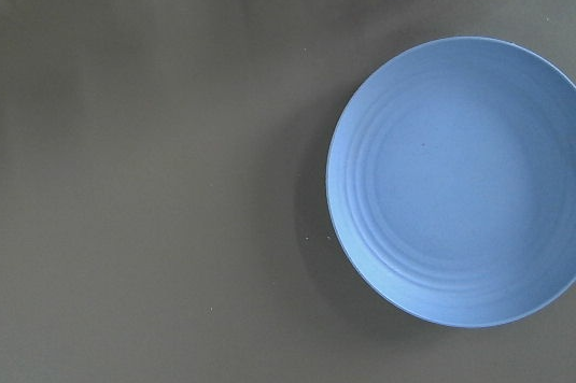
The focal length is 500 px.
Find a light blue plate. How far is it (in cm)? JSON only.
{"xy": [452, 157], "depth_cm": 41.3}
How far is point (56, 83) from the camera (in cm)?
40.4
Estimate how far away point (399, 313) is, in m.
0.411
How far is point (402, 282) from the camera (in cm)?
40.1
